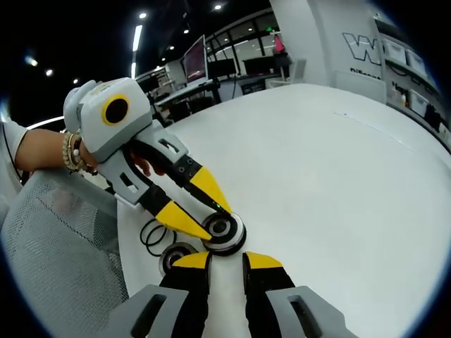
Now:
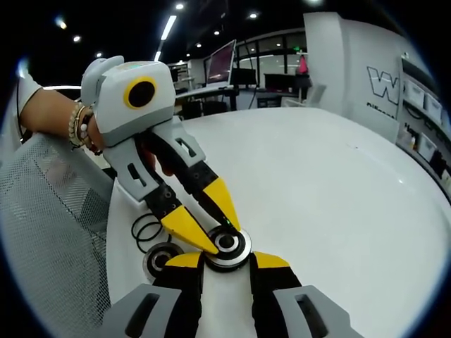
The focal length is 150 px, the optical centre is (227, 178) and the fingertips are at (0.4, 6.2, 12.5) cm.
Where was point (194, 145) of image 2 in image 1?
[177, 142]
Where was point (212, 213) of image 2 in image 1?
[204, 201]
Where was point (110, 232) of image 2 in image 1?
[122, 245]
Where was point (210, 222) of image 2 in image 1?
[205, 211]
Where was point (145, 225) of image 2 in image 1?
[152, 230]
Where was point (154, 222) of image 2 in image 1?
[159, 226]
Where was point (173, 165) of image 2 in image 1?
[162, 164]
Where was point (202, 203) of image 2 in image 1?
[194, 194]
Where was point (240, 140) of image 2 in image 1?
[227, 130]
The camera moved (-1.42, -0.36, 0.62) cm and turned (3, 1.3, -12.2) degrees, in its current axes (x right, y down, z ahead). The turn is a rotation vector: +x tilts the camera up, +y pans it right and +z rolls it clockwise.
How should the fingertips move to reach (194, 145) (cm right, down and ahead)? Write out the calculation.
Match in image 1: (177, 142)
Lens distortion: too large to triangulate
Estimated depth: about 13.4 cm
Right of the camera: about -3.0 cm
Down from the camera: about -3.1 cm
Offset = (right, down, depth) - fingertips = (-3.0, -3.1, 13.4) - (0.4, 6.2, 12.5) = (-3.4, -9.3, 0.9) cm
Would closing now pinch that exact spot? no
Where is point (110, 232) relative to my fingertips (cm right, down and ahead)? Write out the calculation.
Match in image 1: (122, 245)
Lens distortion: too large to triangulate
Estimated depth: about 14.0 cm
Right of the camera: about -15.0 cm
Down from the camera: about 7.0 cm
Offset = (right, down, depth) - fingertips = (-15.0, 7.0, 14.0) - (0.4, 6.2, 12.5) = (-15.4, 0.8, 1.5) cm
Would closing now pinch that exact spot? no
